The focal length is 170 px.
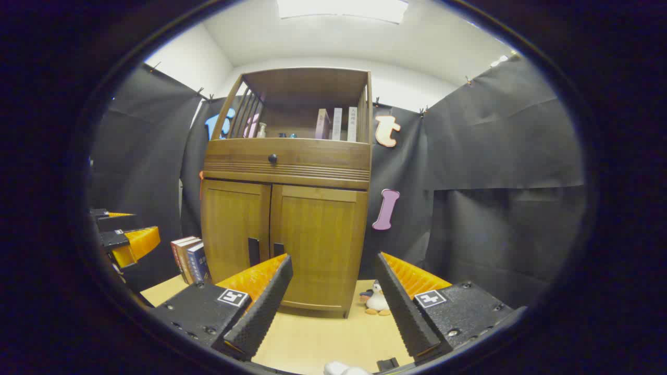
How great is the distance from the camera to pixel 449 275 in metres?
0.775

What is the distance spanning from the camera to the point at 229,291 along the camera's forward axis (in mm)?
62

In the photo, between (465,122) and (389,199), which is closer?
(465,122)

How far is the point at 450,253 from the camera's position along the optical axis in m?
0.841

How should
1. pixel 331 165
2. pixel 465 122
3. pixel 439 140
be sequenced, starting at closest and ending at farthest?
pixel 331 165 → pixel 465 122 → pixel 439 140

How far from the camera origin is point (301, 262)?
0.471 meters

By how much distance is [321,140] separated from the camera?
1.539 ft

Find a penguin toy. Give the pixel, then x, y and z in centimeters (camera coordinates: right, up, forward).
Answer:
(375, 299), at (18.8, -56.3, 59.8)

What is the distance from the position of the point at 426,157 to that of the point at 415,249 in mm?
881

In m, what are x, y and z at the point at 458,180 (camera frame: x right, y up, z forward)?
(0.795, 0.077, 0.851)

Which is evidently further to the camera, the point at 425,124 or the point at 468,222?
the point at 425,124

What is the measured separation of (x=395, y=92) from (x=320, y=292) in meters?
1.750

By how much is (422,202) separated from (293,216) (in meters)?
1.108

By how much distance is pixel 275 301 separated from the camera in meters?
0.085

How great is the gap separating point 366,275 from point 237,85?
1.664 metres

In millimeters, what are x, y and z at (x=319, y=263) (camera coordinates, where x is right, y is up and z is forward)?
(-46, -253, 474)

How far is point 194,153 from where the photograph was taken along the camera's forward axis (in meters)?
1.008

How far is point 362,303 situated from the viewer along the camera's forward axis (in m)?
0.664
